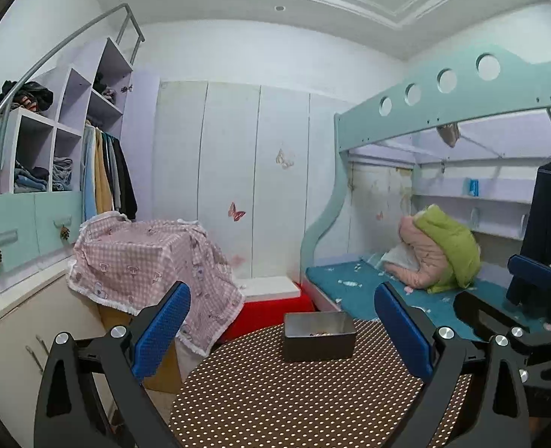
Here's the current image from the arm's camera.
1. Locate a teal mattress and estimate the distance from the camera (feet). If something is missing from the image, reply "none".
(425, 300), 3.6 feet
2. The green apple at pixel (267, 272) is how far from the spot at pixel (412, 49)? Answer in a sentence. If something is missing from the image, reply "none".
none
